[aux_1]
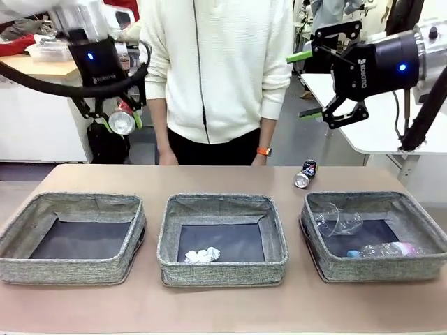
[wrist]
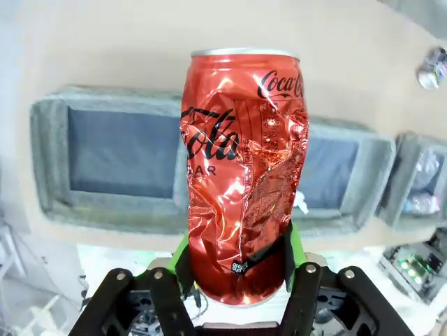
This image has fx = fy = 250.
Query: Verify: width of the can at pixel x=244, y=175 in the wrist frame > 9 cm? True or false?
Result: False
